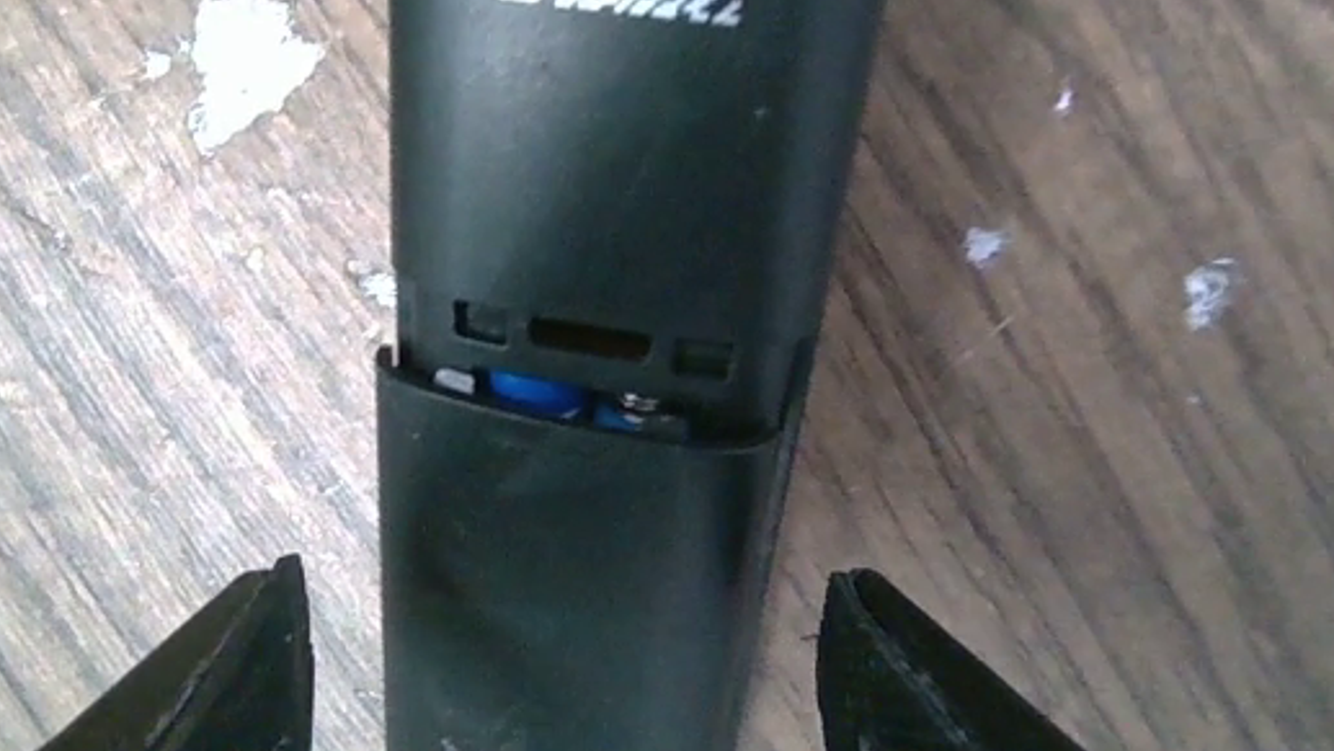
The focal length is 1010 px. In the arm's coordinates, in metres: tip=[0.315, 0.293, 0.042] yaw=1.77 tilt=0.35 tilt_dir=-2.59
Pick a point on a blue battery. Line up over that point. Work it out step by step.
Blue battery: at (556, 398)
Going straight down, the gripper lands at: (605, 631)
Error right in the image: about -0.004 m
Error up in the image: about 0.023 m
Image right, in the arm's axes = (cos(yaw), sin(yaw)) = (cos(1.77), sin(1.77)) = (-0.198, 0.980)
Image up, in the arm's axes = (-sin(yaw), cos(yaw)) = (-0.980, -0.198)
Move = error right * image right + error up * image up = -0.004 * (-0.198, 0.980) + 0.023 * (-0.980, -0.198) = (-0.022, -0.008) m
Goal = tip + move = (0.315, 0.293) + (-0.022, -0.008) = (0.293, 0.285) m
Length of the move = sqrt((-0.022)^2 + (-0.008)^2) = 0.023 m
Lined up to begin with (within 0.02 m)? 0.023 >= 0.02, so no
